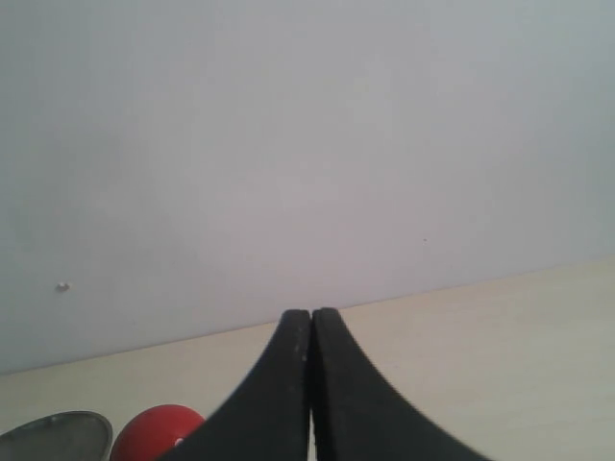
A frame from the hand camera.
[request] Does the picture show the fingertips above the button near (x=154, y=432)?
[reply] yes
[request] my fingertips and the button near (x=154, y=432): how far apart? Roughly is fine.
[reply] 35 cm
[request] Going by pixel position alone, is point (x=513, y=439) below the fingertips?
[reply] yes
